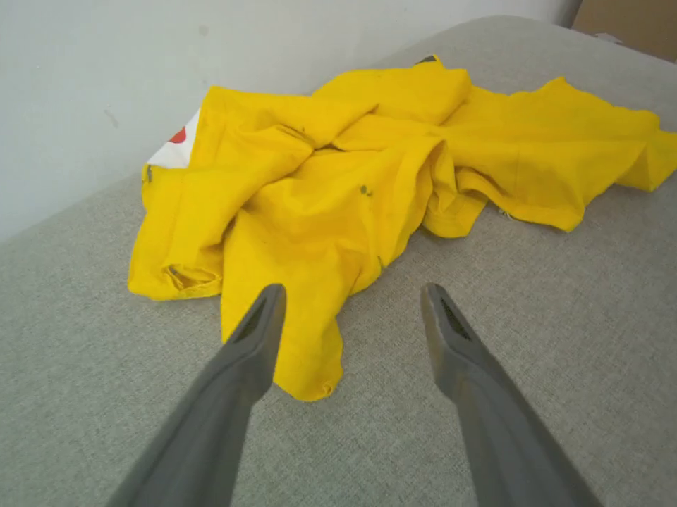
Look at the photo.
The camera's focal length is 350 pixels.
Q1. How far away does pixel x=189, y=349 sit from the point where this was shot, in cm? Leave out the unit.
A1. 17.2

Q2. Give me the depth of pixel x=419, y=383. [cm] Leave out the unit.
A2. 15.2

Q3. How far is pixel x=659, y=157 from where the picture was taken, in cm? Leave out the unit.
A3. 22.1

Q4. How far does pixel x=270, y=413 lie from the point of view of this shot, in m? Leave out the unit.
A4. 0.150

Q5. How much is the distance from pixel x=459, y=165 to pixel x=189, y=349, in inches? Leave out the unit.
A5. 7.2

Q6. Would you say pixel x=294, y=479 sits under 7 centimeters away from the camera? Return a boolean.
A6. False

